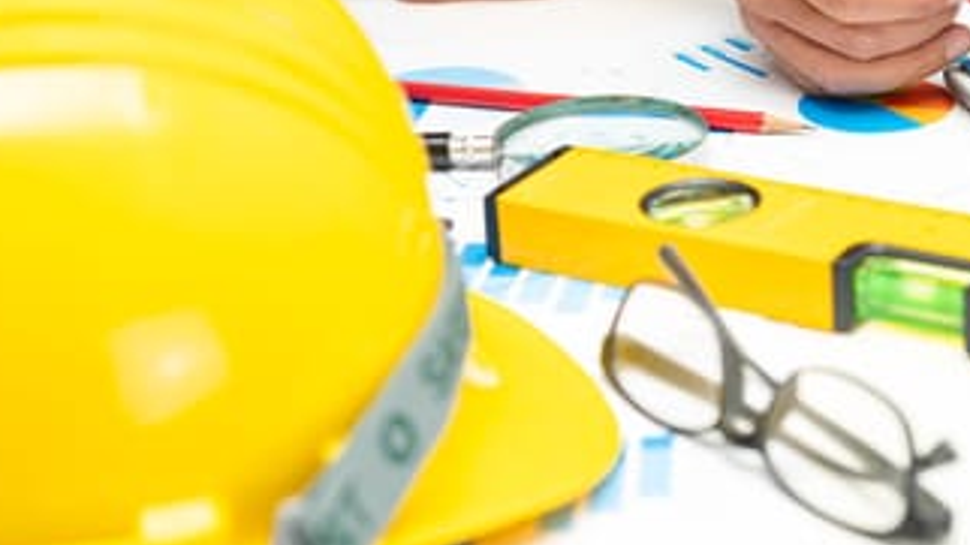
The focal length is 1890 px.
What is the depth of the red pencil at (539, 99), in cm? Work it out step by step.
Edge pixels: (402, 89), (807, 128)
Real size parallel to the image plane ≈ 16.6 cm
Size in pixels = √((807 - 402)² + (128 - 89)²) = 407 px
Distance from the camera = focal length × real size / size in pixels = 1890 × 16.6 / 407 = 77.1 cm
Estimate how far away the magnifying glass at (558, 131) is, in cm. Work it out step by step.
Edge pixels: (425, 154), (705, 122)
Real size parallel to the image plane ≈ 10.9 cm
Size in pixels = √((705 - 425)² + (154 - 122)²) = 282 px
Distance from the camera = focal length × real size / size in pixels = 1890 × 10.9 / 282 = 73.1 cm
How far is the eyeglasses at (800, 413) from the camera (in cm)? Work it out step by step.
Edge pixels: (619, 303), (949, 531)
Real size parallel to the image plane ≈ 10.7 cm
Size in pixels = √((949 - 619)² + (531 - 303)²) = 401 px
Distance from the camera = focal length × real size / size in pixels = 1890 × 10.7 / 401 = 50.4 cm
